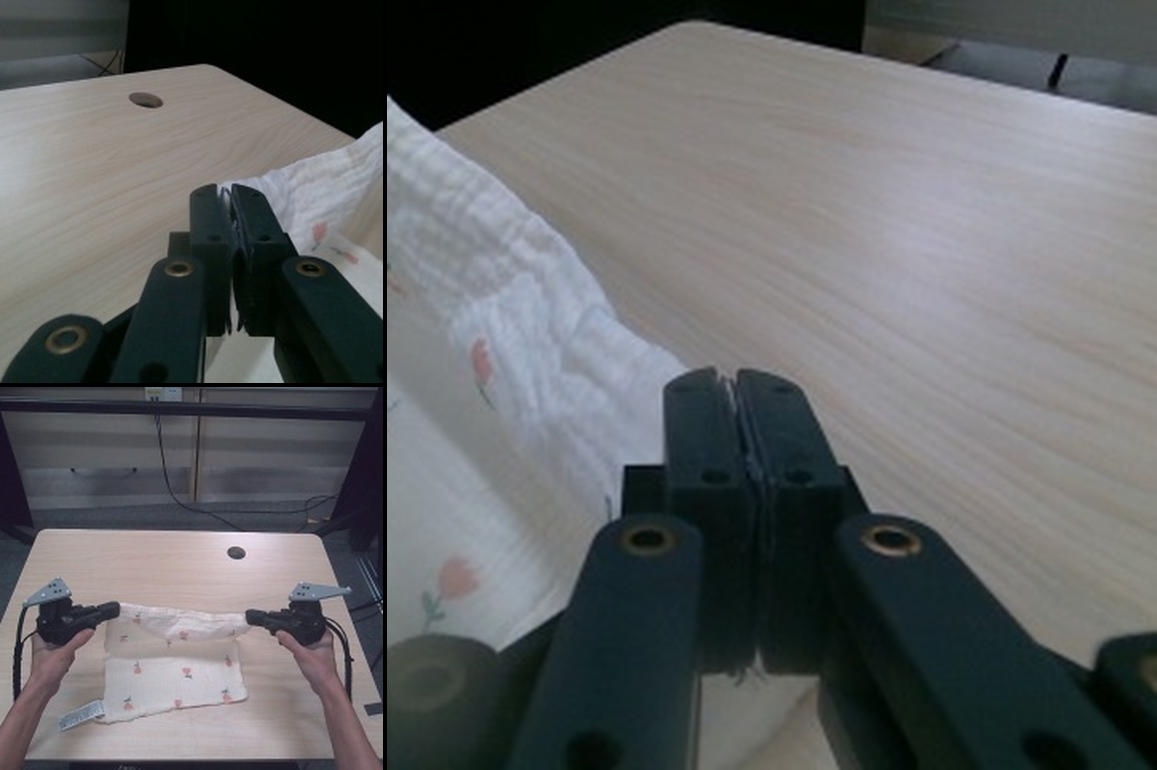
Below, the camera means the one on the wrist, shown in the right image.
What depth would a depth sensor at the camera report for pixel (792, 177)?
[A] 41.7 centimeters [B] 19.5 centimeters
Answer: A
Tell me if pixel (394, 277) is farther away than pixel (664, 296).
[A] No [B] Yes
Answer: A
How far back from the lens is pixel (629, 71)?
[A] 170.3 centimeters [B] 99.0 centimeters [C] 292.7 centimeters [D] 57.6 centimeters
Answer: D
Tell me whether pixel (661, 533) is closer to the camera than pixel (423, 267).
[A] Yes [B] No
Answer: A
